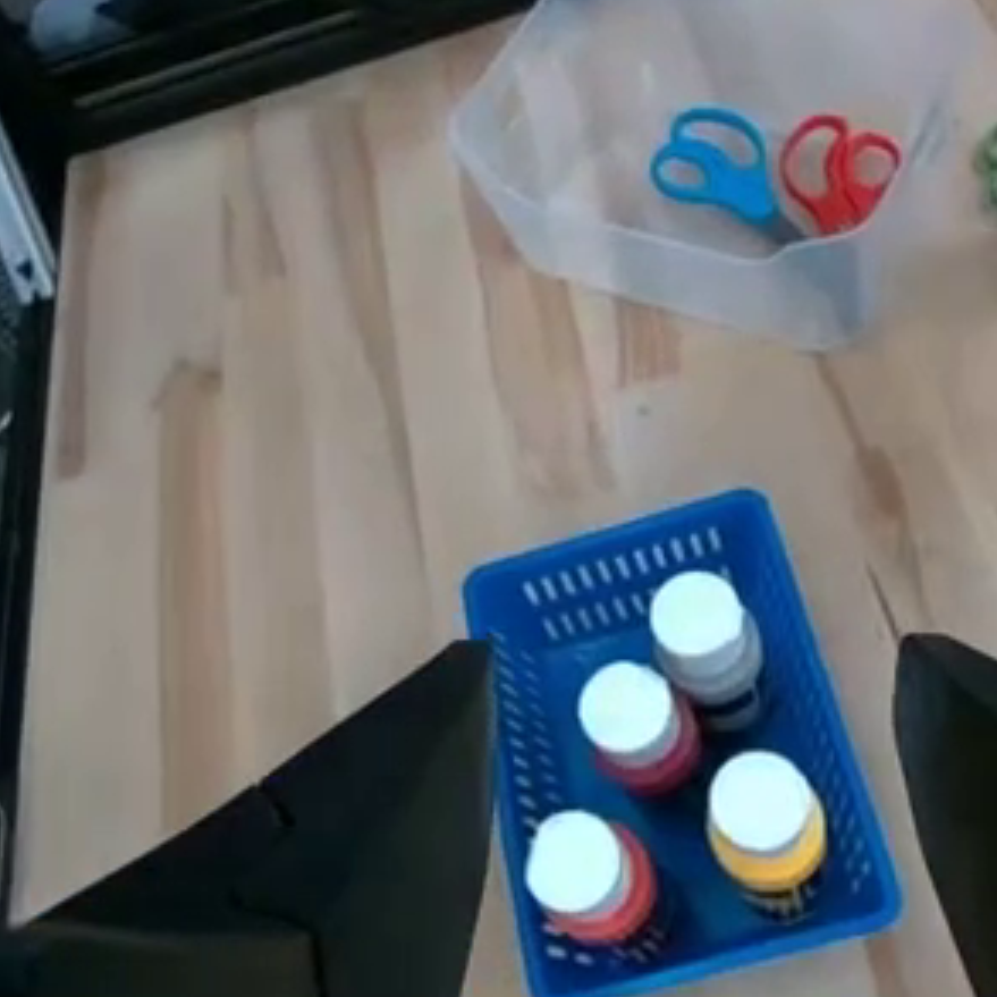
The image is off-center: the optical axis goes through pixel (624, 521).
What is the 3D position of the bottle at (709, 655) relative to the camera, given as x, y, z in centimeters with axes x right, y down, z forward?
Answer:
(2.7, 4.3, 32.4)
I need the 3D location of the blue scissors in the camera's coordinate frame (x right, y down, z forward). What is it in centimeters?
Answer:
(4.2, -16.6, 55.0)
